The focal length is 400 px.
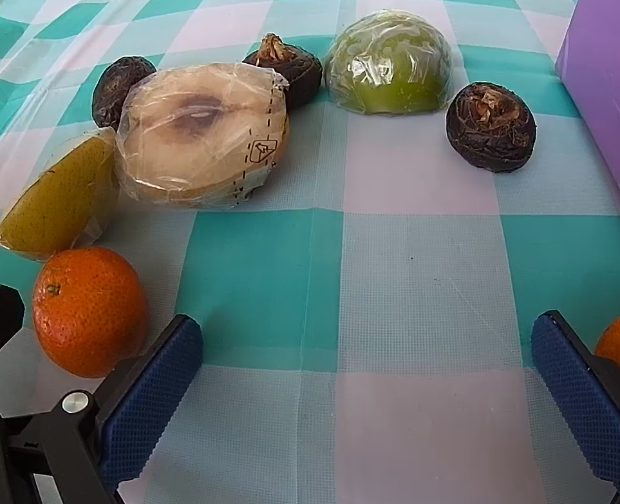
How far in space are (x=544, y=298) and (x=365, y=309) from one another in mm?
60

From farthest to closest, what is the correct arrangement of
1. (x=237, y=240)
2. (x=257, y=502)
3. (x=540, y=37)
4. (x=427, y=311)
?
(x=540, y=37), (x=237, y=240), (x=427, y=311), (x=257, y=502)

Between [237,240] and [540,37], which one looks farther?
[540,37]

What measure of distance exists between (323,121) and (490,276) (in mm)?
92

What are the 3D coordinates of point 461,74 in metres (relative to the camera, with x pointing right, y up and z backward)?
(0.073, 0.086, -0.169)

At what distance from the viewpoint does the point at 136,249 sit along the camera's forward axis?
14.1cm

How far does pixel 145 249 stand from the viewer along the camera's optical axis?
0.140 m

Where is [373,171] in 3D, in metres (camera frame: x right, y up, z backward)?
(0.024, 0.030, -0.145)

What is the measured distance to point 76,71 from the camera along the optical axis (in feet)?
0.702

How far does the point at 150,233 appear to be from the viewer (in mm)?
143

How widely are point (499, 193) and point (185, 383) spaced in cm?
12.5

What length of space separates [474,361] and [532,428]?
1.11 inches

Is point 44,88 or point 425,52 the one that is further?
point 44,88

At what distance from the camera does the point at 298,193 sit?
14.4 centimetres

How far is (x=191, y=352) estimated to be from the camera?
0.110 m

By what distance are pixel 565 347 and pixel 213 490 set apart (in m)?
0.102

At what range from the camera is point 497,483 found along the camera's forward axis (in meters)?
0.088

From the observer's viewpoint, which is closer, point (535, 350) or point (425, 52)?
point (535, 350)

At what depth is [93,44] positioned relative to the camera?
23.0 centimetres

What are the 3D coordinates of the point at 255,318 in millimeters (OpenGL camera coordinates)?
(-17, -21, -123)

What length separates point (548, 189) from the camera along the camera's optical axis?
5.21 inches

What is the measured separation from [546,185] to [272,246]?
4.23 inches

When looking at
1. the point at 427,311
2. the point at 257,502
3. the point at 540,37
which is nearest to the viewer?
the point at 257,502
